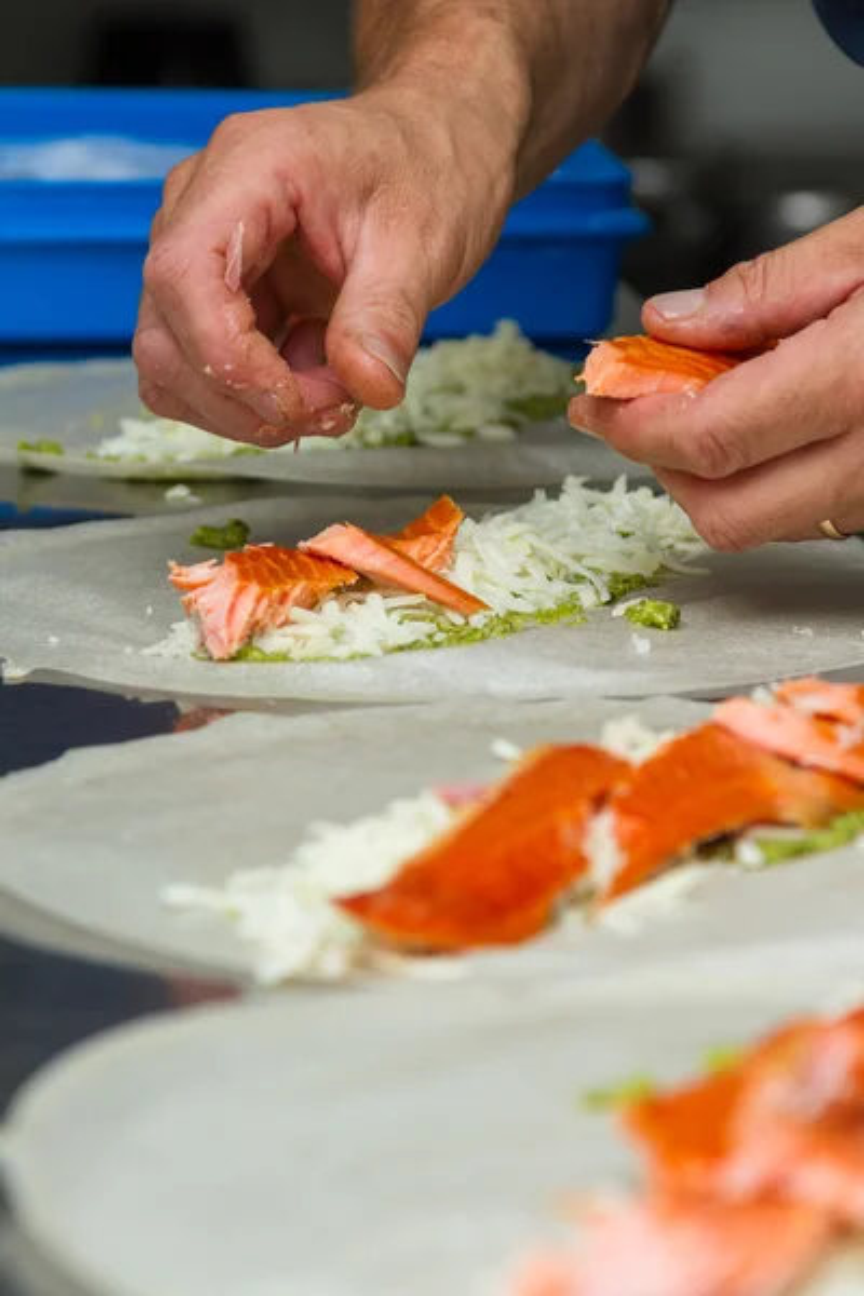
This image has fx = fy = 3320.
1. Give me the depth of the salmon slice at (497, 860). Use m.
approx. 0.841 m
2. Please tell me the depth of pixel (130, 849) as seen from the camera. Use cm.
approx. 89.9 cm
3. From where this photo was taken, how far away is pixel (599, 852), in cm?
approx. 86.5 cm
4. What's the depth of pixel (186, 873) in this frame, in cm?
approx. 88.3 cm
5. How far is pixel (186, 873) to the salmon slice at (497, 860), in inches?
approx. 3.6 in
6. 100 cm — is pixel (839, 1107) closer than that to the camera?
yes
